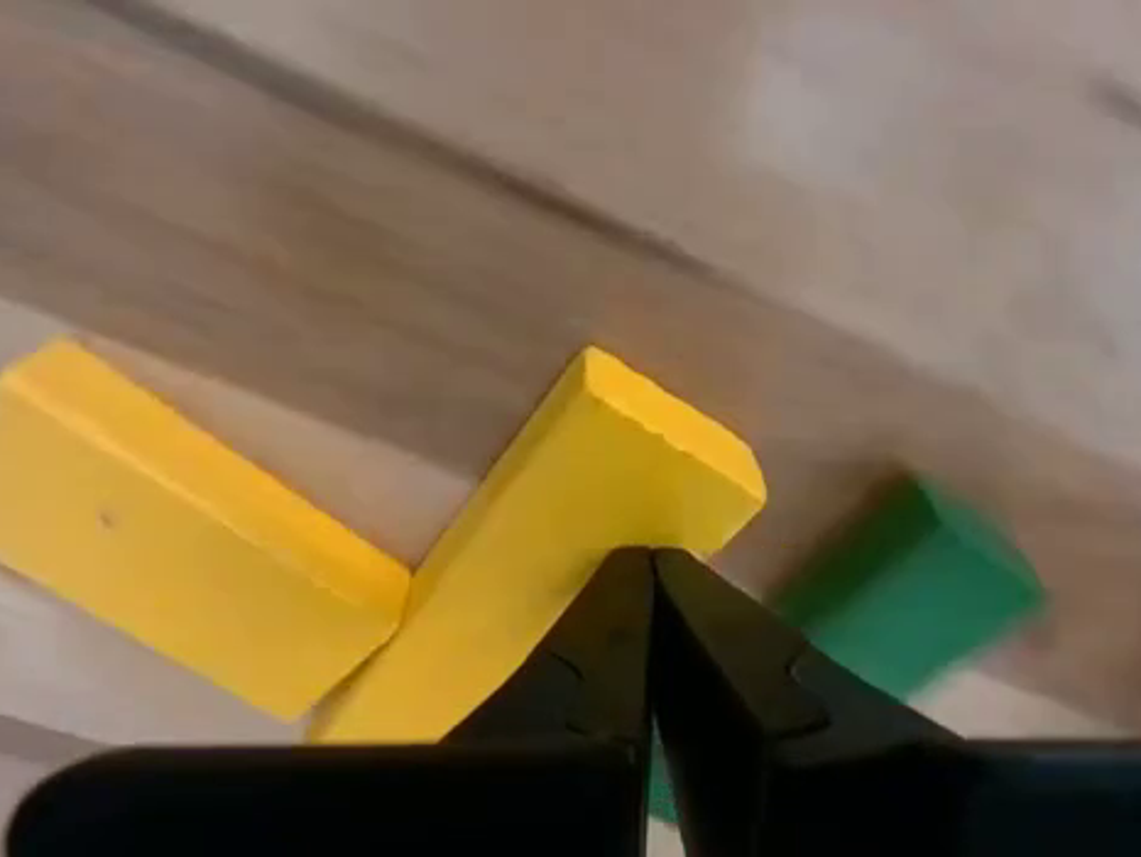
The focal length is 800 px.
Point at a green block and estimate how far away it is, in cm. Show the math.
Position in the image: (916, 588)
Edges: (848, 527), (965, 655)
Apparent size = sqrt((965 - 848)^2 + (655 - 527)^2) = 173 px
Physical size: about 2.5 cm
Depth = focal length * physical size / apparent size = 800 * 2.5 / 173 = 11.6 cm
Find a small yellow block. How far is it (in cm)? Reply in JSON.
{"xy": [84, 486], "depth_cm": 10.2}
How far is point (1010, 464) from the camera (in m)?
0.111
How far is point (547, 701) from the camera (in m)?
0.065
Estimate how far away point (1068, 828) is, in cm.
3.6
